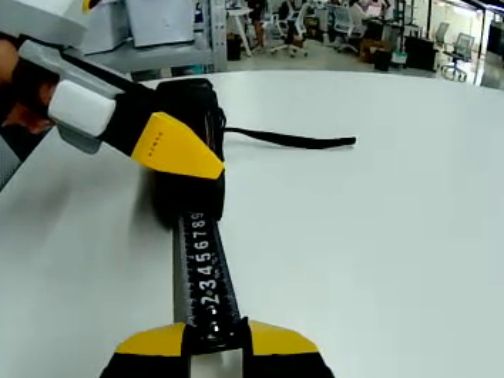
Q: Depth of the black tape measure seen at <204, 284> from the viewer? [centimeters]
A: The black tape measure seen at <204, 284> sits 13.3cm from the camera.
Q: How much jaw opening does the black tape measure seen at <204, 284> require? [centimeters]
A: The real width of the black tape measure seen at <204, 284> is roughly 2.5cm.
